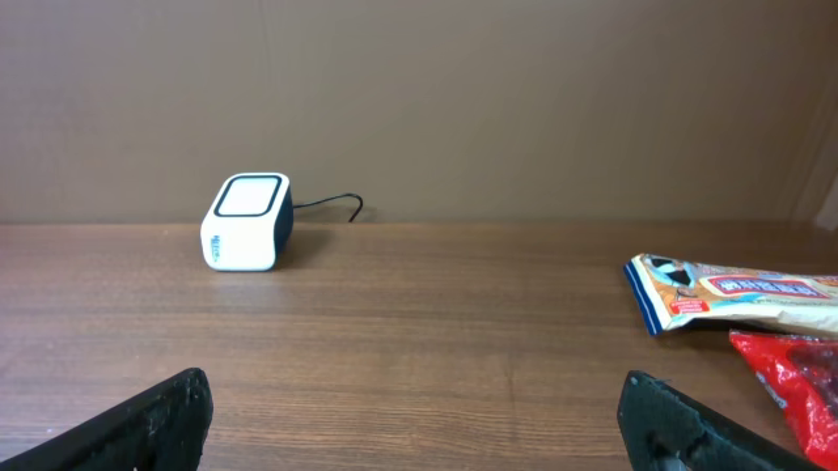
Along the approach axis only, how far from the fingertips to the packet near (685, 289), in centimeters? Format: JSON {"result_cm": 27.6}
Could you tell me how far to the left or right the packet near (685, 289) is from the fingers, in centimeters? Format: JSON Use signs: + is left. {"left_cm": -25.7}
